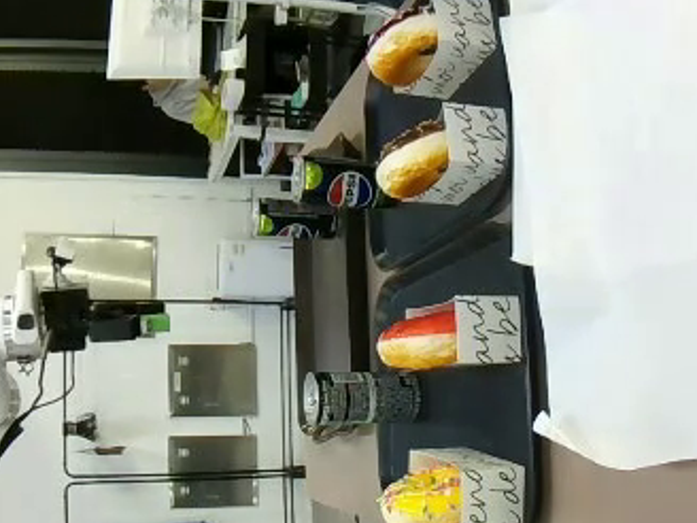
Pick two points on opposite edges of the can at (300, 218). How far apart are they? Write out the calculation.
True span ≈ 11.3 cm
Opposite edges: (253, 218), (336, 218)
Span in the image = 336 - 253 = 83 px
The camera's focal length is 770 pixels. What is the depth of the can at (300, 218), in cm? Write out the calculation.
Depth = focal length × true span / span in the image = 770 × 11.3 / 83 = 104.8 cm
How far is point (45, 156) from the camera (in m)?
3.561
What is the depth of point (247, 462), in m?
3.595
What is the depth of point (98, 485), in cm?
341.4
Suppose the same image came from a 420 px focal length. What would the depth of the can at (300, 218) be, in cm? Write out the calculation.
Depth = focal length × true span / span in the image = 420 × 11.3 / 83 = 57.2 cm
